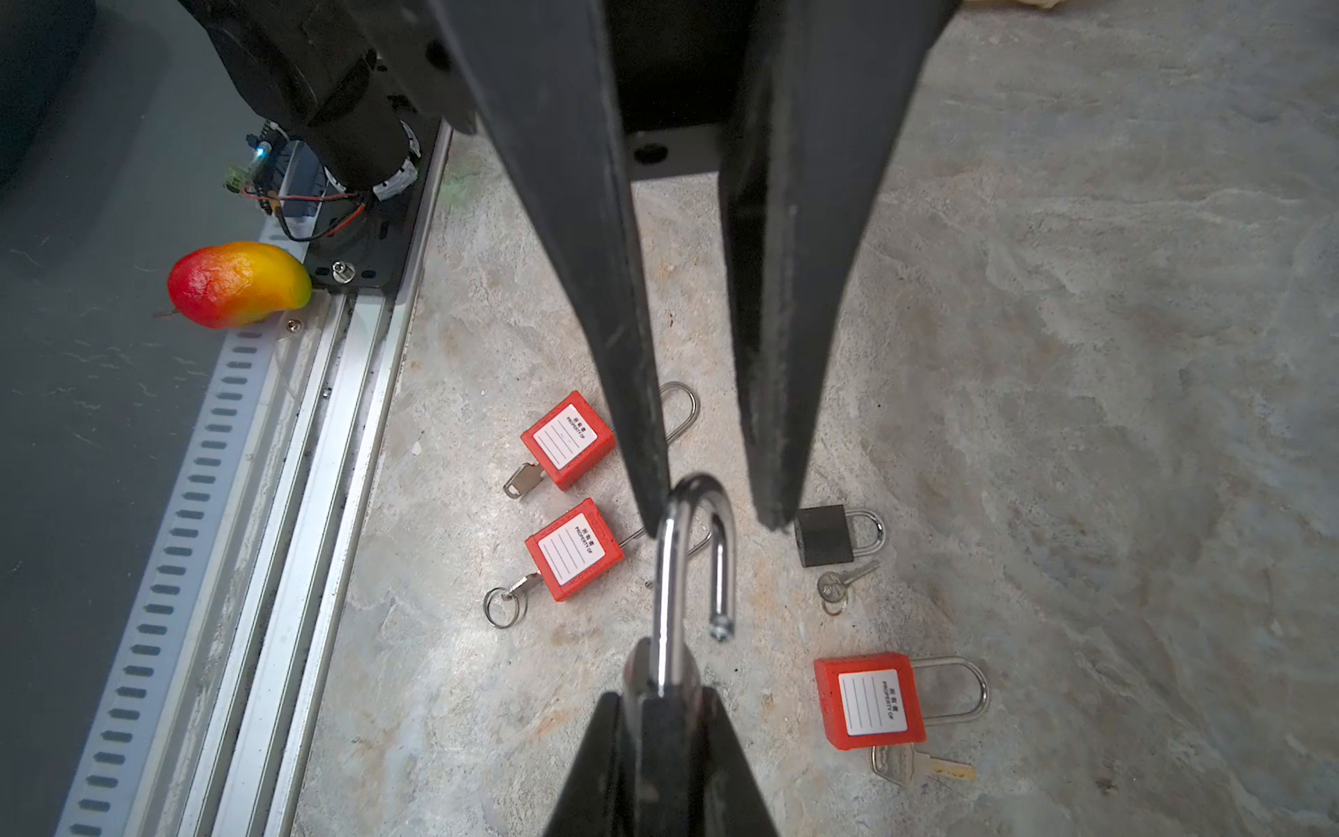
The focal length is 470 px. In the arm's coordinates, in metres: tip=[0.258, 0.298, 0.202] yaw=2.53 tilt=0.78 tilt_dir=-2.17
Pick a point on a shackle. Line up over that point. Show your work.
Shackle: at (664, 572)
Spot straight below the gripper: (640, 718)
Gap right in the picture ~ 0.004 m
Gap up in the picture ~ 0.024 m
Picture right, in the arm's axes = (cos(yaw), sin(yaw)) = (cos(2.53), sin(2.53)) = (-0.819, 0.574)
Picture up, in the arm's axes = (-sin(yaw), cos(yaw)) = (-0.574, -0.819)
Move = gap right * picture right + gap up * picture up = 0.004 * (-0.819, 0.574) + 0.024 * (-0.574, -0.819) = (-0.017, -0.017) m
Goal = tip + move = (0.258, 0.298) + (-0.017, -0.017) = (0.241, 0.281) m
Length of the move = sqrt((-0.017)**2 + (-0.017)**2) = 0.024 m
Already lined up (within 0.02 m)? 0.024 >= 0.02, so no
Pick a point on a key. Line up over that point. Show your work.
Key: at (522, 478)
Spot straight below the gripper: (640, 718)
Gap right in the picture ~ -0.076 m
Gap up in the picture ~ 0.093 m
Picture right, in the arm's axes = (cos(yaw), sin(yaw)) = (cos(2.53), sin(2.53)) = (-0.819, 0.574)
Picture up, in the arm's axes = (-sin(yaw), cos(yaw)) = (-0.574, -0.819)
Move = gap right * picture right + gap up * picture up = -0.076 * (-0.819, 0.574) + 0.093 * (-0.574, -0.819) = (0.009, -0.120) m
Goal = tip + move = (0.258, 0.298) + (0.009, -0.120) = (0.267, 0.178) m
Length of the move = sqrt(0.009**2 + (-0.120)**2) = 0.120 m
Already lined up (within 0.02 m)? 0.120 >= 0.02, so no
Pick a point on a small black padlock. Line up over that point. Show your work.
Small black padlock: at (821, 536)
Spot straight below the gripper: (640, 718)
Gap right in the picture ~ 0.103 m
Gap up in the picture ~ 0.057 m
Picture right, in the arm's axes = (cos(yaw), sin(yaw)) = (cos(2.53), sin(2.53)) = (-0.819, 0.574)
Picture up, in the arm's axes = (-sin(yaw), cos(yaw)) = (-0.574, -0.819)
Move = gap right * picture right + gap up * picture up = 0.103 * (-0.819, 0.574) + 0.057 * (-0.574, -0.819) = (-0.117, 0.012) m
Goal = tip + move = (0.258, 0.298) + (-0.117, 0.012) = (0.141, 0.310) m
Length of the move = sqrt((-0.117)**2 + 0.012**2) = 0.118 m
Already lined up (within 0.02 m)? 0.118 >= 0.02, so no
